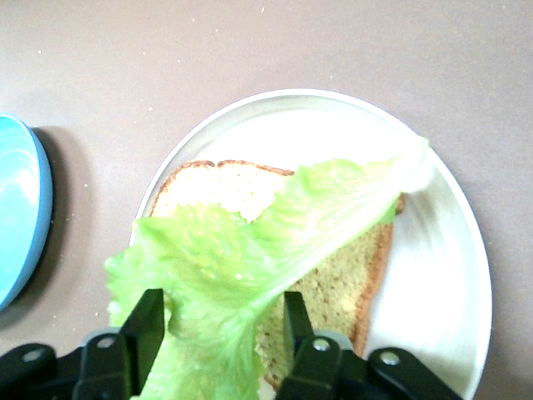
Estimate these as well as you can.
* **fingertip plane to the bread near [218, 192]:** 63 mm
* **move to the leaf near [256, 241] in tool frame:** Right by 13 mm, then up by 34 mm, then back by 7 mm
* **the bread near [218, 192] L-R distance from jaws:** Left by 7 mm
